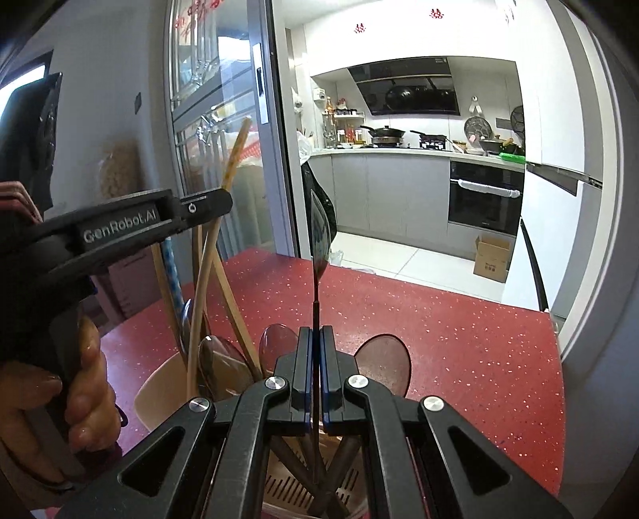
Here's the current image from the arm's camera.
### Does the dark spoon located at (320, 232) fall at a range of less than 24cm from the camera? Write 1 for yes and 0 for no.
1

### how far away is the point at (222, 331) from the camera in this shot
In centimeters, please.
About 38.0cm.

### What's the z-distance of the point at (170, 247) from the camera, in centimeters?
It's about 16.4cm away.

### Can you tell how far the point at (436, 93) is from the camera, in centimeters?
About 149.8cm.

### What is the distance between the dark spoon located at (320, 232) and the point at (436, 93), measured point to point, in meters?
It comes to 2.303m.

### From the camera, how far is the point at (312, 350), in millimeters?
About 107mm from the camera.

